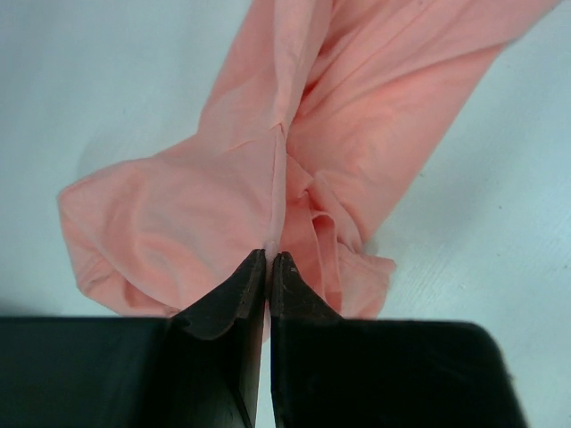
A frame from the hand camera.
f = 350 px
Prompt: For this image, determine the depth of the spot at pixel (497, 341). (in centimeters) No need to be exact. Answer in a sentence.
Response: The spot at pixel (497, 341) appears at a camera distance of 30 centimeters.

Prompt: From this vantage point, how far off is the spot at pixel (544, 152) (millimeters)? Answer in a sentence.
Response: Looking through the camera, the spot at pixel (544, 152) is about 275 millimeters away.

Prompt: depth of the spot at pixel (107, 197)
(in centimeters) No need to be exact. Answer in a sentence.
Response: In this image, the depth of the spot at pixel (107, 197) is roughly 26 centimeters.

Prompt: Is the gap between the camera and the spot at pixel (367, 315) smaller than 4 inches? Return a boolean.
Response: False

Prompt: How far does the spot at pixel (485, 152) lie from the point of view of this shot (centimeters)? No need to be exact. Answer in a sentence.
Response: In camera coordinates, the spot at pixel (485, 152) has a depth of 28 centimeters.

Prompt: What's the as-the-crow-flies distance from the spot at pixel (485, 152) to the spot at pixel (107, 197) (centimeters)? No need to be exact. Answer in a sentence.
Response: The spot at pixel (485, 152) and the spot at pixel (107, 197) are 30 centimeters apart.

